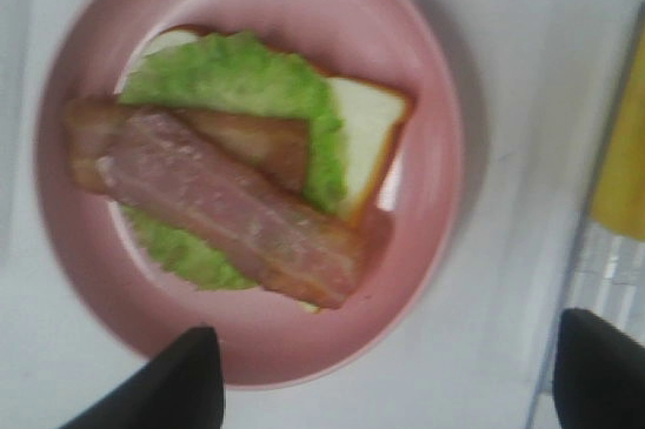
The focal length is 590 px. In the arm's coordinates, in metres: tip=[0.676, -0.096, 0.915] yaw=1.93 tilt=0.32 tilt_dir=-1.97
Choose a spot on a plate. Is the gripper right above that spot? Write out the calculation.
Plate: pixel (323, 5)
Spot straight below the gripper: (444, 238)
Gap right in the picture ≈ -0.060 m
Gap up in the picture ≈ 0.100 m
Picture right, in the arm's axes = (cos(yaw), sin(yaw)) = (cos(1.93), sin(1.93)) = (-0.352, 0.936)
Picture up, in the arm's axes = (-sin(yaw), cos(yaw)) = (-0.936, -0.352)
Move = gap right × picture right + gap up × picture up = -0.060 × (-0.352, 0.936) + 0.100 × (-0.936, -0.352) = (-0.072, -0.091) m
Goal = tip + move = (0.676, -0.096) + (-0.072, -0.091) = (0.604, -0.187) m
Length of the move = √((-0.072)² + (-0.091)²) = 0.116 m
Lined up (within 0.02 m)? 0.116 ≥ 0.02, so no
